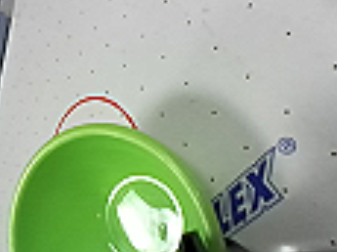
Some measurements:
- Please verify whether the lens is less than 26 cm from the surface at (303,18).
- yes
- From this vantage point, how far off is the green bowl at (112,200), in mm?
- It's about 166 mm away.
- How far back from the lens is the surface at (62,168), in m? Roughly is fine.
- About 0.15 m.
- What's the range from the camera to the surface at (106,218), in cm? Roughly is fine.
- 17 cm, roughly.
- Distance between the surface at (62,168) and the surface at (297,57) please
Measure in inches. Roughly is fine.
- Close to 5 in.
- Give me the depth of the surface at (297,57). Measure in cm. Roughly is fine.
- Looks like 12 cm.
